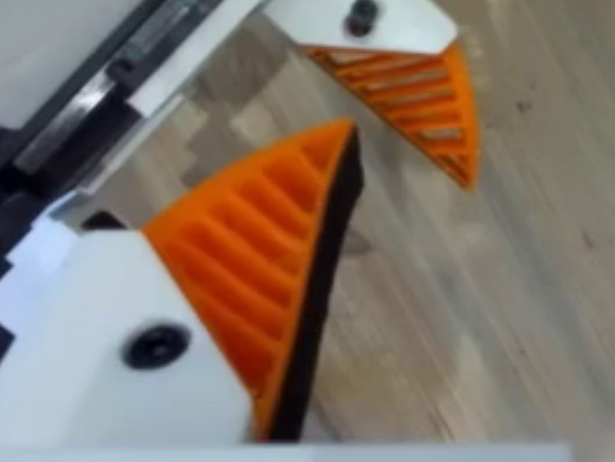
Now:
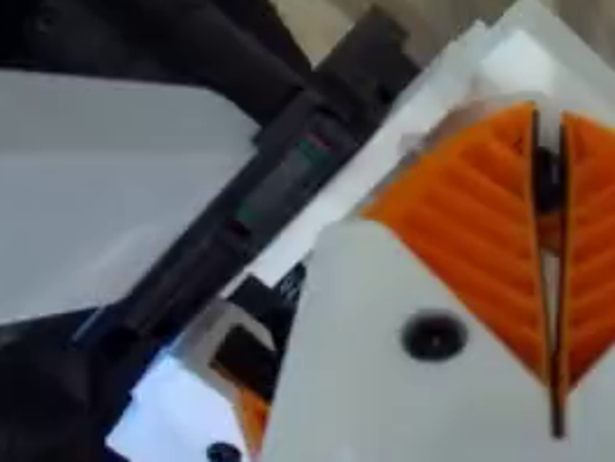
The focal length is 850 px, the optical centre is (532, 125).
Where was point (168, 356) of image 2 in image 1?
[47, 216]
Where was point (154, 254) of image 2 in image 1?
[60, 78]
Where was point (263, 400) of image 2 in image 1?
hidden
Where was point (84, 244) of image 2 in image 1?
[18, 38]
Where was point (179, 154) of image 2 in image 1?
out of view
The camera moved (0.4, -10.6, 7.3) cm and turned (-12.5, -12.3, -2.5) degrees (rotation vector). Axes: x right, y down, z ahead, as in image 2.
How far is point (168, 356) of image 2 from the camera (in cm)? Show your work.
Same point in image 1: (47, 216)
Lens distortion: small
Without the rotation = (47, 216) rotated by (12.5, 12.3, 2.5) degrees = (266, 14)
Parallax in y = 14 − 356 = -342 px
Pixels from centre = 14 − 125 = -111 px
Depth = (focal length × move down − pixels from centre × move ahead) ÷ parallax = (850 × (-10.6) − (-111) × 7.3) ÷ (-342) = (-9010 − (-810.3)) ÷ (-342) = -8199.7 ÷ (-342) = 24.0 cm
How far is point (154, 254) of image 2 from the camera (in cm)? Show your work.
Same point in image 1: (60, 78)
Lens distortion: small
Without the rotation = (60, 78) rotated by (12.5, 12.3, 2.5) degrees = (270, -117)
Parallax in y = -117 − 254 = -371 px
Pixels from centre = -117 − 125 = -242 px
Depth = (focal length × move down − pixels from centre × move ahead) ÷ parallax = (850 × (-10.6) − (-242) × 7.3) ÷ (-371) = (-9010 − (-1766.6)) ÷ (-371) = -7243.4 ÷ (-371) = 19.5 cm
